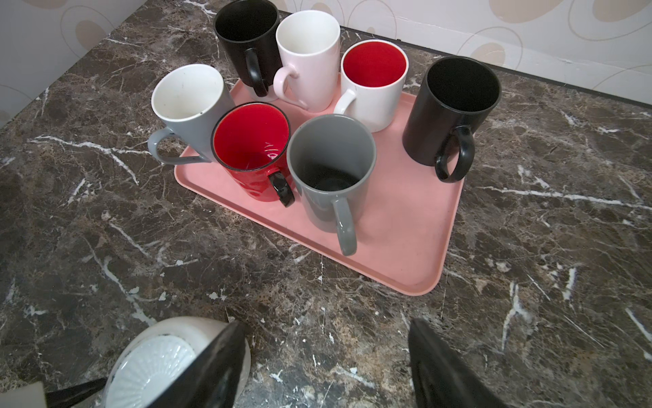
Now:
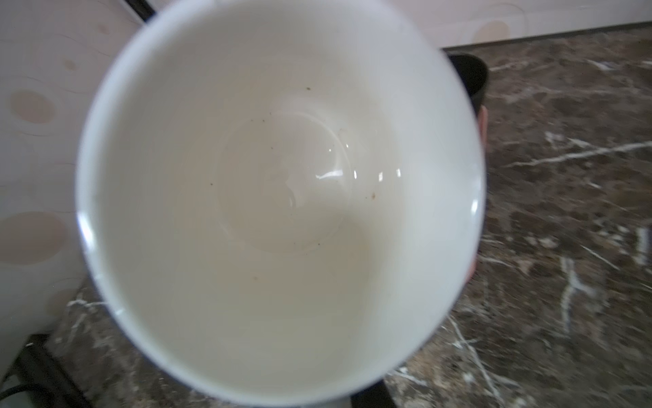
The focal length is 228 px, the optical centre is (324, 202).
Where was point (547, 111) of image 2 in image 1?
[522, 145]
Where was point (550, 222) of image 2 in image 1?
[507, 249]
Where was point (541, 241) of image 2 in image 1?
[497, 264]
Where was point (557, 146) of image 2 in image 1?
[525, 180]
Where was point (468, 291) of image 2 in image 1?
[428, 300]
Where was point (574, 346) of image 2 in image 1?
[506, 363]
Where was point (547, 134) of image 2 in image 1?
[519, 167]
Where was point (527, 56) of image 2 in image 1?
[516, 89]
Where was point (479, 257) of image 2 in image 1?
[443, 269]
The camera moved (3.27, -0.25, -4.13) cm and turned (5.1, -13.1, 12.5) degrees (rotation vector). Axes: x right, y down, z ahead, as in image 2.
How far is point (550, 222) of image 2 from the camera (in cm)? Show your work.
Same point in image 1: (507, 249)
Lens distortion: small
Without the rotation = (507, 249) rotated by (-5.1, 13.1, -12.5) degrees = (630, 226)
Disparity in x = 630 − 550 = 80 px
Pixels from centre = 630 − 324 = 306 px
Depth = (focal length × move right − pixels from centre × move ahead) ÷ disparity = (228 × 3.27 − 306 × (-4.13)) ÷ 80 = (745.56 − (-1263.78)) ÷ 80 = 2009.34 ÷ 80 = 25.1 cm
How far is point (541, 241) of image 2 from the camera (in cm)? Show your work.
Same point in image 1: (497, 264)
Lens distortion: small
Without the rotation = (497, 264) rotated by (-5.1, 13.1, -12.5) degrees = (621, 248)
Disparity in x = 621 − 541 = 80 px
Pixels from centre = 621 − 324 = 297 px
Depth = (focal length × move right − pixels from centre × move ahead) ÷ disparity = (228 × 3.27 − 297 × (-4.13)) ÷ 80 = (745.56 − (-1226.61)) ÷ 80 = 1972.17 ÷ 80 = 24.7 cm
